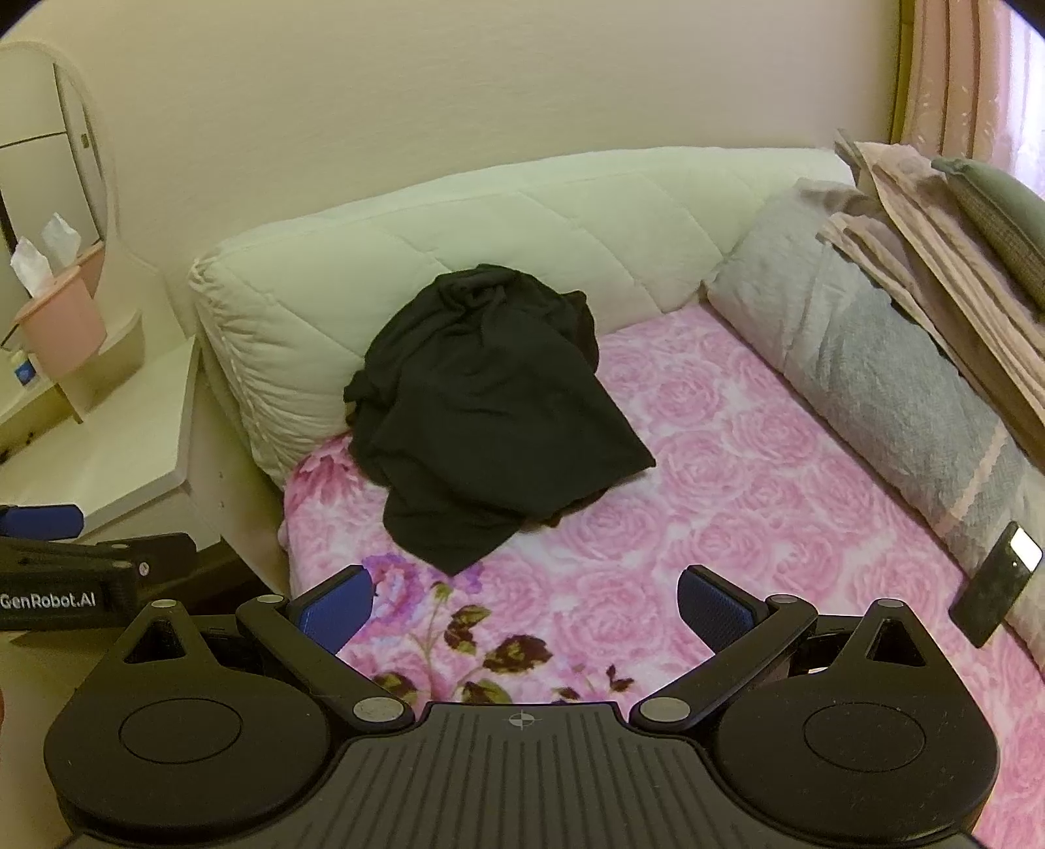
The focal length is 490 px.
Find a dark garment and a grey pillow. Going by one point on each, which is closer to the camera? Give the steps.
Dark garment: at (484, 420), depth ≈ 51.6 cm
Grey pillow: at (868, 369), depth ≈ 44.7 cm
Depths: 44.7 < 51.6
Answer: grey pillow
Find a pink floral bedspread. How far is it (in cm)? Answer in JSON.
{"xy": [752, 490], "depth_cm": 49.5}
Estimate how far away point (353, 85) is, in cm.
48.8
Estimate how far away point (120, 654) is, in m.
0.058
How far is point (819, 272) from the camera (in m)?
0.503
